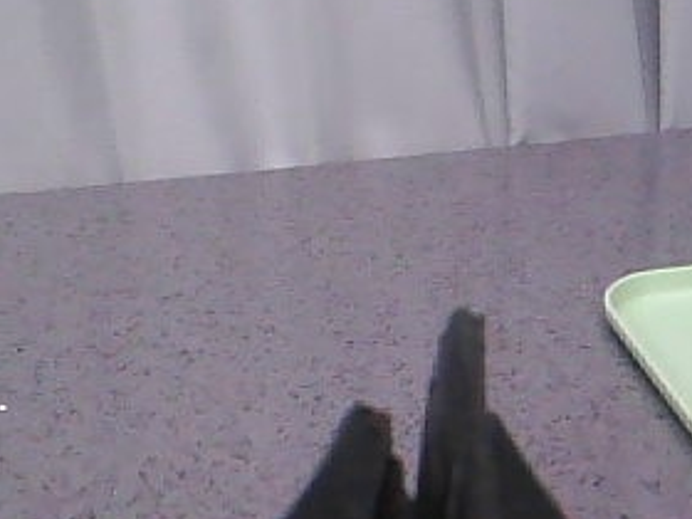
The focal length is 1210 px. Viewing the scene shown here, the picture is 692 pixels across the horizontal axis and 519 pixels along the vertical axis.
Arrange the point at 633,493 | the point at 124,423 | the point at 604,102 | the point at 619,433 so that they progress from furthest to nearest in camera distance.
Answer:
the point at 604,102, the point at 124,423, the point at 619,433, the point at 633,493

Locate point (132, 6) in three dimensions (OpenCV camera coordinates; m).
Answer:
(-0.132, -0.157, 0.760)

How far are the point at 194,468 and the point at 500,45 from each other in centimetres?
42.2

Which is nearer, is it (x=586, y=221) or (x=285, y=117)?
(x=586, y=221)

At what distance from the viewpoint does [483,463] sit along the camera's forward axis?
10.0 centimetres

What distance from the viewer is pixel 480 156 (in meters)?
0.81

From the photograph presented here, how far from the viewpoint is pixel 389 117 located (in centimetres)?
81.1

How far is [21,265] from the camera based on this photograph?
2.255 feet

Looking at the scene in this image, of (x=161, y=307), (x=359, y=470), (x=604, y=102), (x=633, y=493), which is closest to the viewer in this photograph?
(x=359, y=470)

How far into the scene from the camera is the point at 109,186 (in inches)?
31.44

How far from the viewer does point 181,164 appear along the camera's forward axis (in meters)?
0.81

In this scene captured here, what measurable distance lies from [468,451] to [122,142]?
714mm

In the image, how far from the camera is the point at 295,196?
0.76 m

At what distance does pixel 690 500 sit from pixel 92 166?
0.48 meters

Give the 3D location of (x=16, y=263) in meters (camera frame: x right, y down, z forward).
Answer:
(-0.182, 0.002, 0.691)

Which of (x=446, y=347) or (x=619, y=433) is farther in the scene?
(x=619, y=433)

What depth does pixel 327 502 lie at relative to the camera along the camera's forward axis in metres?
0.10

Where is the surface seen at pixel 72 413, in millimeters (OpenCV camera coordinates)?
(-116, 66, 530)

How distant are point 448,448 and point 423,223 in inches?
23.51

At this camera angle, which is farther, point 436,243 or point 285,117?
point 285,117

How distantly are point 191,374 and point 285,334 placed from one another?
53 mm

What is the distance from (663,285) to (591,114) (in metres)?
0.26

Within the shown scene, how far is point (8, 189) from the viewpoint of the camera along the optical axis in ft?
2.62
